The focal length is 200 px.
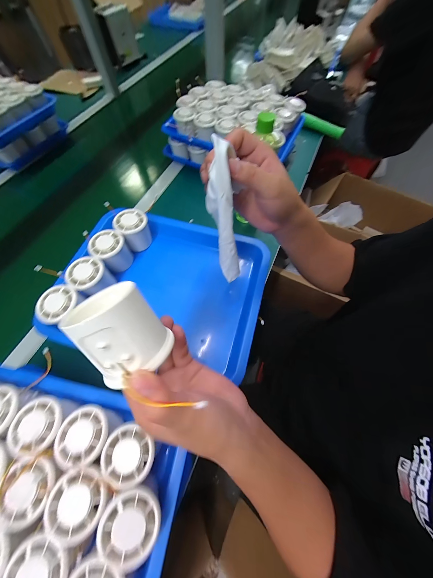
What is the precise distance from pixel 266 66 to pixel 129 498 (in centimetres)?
121.6

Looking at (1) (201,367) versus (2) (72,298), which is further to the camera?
(2) (72,298)

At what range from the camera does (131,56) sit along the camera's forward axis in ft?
2.743

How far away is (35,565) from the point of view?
0.612ft

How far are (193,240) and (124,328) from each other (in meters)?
0.293

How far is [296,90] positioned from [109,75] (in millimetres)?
743

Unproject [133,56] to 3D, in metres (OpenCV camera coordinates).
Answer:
(-0.354, -0.997, 0.860)

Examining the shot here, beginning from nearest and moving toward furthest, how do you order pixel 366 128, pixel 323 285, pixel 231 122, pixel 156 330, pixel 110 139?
1. pixel 156 330
2. pixel 323 285
3. pixel 231 122
4. pixel 110 139
5. pixel 366 128

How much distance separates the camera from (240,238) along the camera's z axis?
0.373 metres

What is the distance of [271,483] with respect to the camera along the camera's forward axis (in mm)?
183

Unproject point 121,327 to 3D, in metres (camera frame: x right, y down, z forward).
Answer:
(-0.058, 0.024, 0.122)

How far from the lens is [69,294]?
29.5 cm

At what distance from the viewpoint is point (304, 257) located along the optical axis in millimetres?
320

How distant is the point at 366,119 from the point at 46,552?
1600 mm

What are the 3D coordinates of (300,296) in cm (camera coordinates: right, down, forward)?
(33.0, 2.8, 78.8)

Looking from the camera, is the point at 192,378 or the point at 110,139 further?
the point at 110,139

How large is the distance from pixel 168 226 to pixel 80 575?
0.433 m

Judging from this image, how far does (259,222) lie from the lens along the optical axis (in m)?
0.272

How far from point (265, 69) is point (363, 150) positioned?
2.293ft

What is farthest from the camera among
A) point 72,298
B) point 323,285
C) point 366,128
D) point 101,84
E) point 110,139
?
point 366,128

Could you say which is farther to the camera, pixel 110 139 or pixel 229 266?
pixel 110 139

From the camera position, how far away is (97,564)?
18.8cm

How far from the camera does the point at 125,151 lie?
3.199 feet
